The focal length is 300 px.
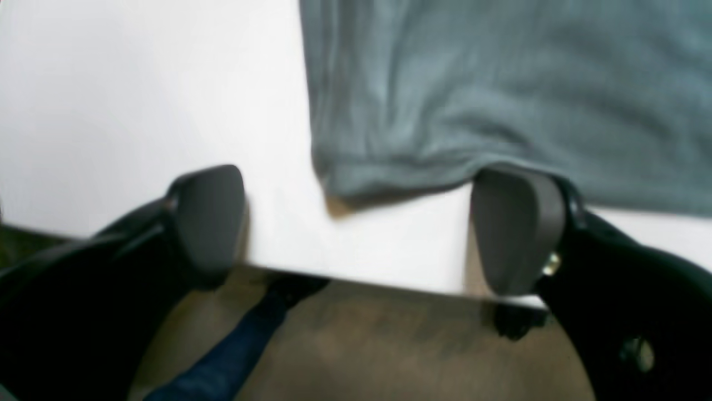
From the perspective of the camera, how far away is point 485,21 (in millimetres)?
103

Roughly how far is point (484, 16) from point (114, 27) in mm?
150

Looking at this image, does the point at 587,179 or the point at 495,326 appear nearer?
the point at 587,179

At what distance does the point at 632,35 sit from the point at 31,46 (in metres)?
0.24

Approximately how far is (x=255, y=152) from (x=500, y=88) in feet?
0.32

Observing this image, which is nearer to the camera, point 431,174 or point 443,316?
point 431,174

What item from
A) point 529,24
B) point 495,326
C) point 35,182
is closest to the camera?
point 529,24

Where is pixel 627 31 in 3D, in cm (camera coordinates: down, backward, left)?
(-5.7, -9.8, -8.8)

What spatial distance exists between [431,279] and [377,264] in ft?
0.07

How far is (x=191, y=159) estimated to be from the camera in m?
0.13

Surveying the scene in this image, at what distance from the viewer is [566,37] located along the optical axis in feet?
0.33

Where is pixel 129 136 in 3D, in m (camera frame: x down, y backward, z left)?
(-0.030, -0.134, 0.104)

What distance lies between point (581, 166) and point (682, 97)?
36 mm

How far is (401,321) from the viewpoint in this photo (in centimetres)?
78.1

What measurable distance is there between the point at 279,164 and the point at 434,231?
6.8 centimetres

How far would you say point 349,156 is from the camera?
0.356 feet

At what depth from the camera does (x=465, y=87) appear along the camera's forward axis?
0.356 ft

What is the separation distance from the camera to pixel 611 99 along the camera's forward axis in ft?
0.33

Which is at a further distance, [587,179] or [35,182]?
[35,182]

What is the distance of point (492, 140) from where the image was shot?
10.9 centimetres

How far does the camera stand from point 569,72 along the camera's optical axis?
10.4 centimetres

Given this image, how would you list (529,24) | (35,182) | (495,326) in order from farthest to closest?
(495,326) → (35,182) → (529,24)

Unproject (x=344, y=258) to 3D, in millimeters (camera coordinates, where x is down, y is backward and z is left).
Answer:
(22, -125, 7)
